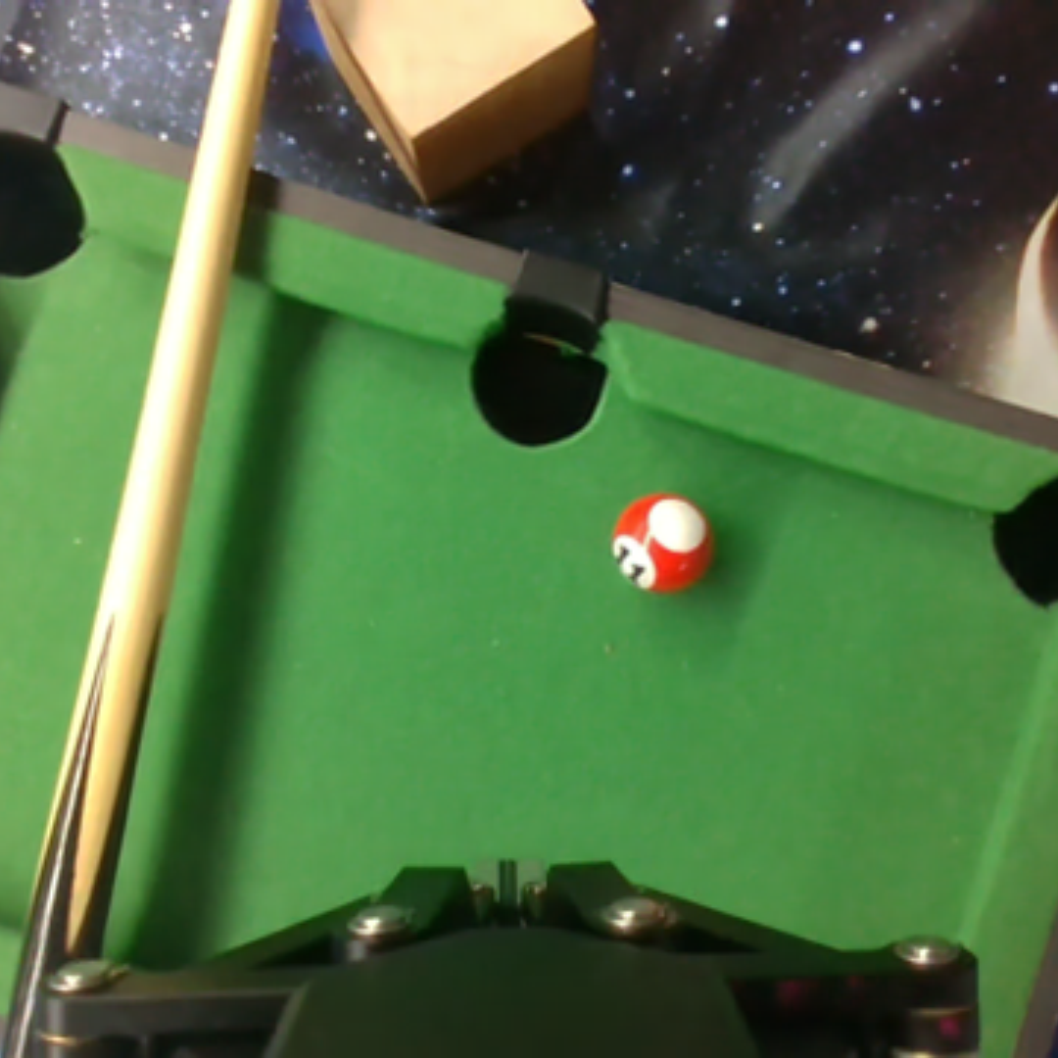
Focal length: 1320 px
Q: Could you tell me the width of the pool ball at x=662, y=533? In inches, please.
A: A gripper closing on the pool ball at x=662, y=533 needs an opening of about 0.9 inches.
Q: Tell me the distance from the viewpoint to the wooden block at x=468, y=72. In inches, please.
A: The wooden block at x=468, y=72 has a depth from the camera of 13.6 inches.
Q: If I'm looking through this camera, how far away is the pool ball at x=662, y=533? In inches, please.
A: From the viewpoint of this photo, the pool ball at x=662, y=533 is 12.7 inches away.
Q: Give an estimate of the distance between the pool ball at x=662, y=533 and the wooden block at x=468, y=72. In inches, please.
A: Straight-line distance, the pool ball at x=662, y=533 to the wooden block at x=468, y=72: 5.2 inches.
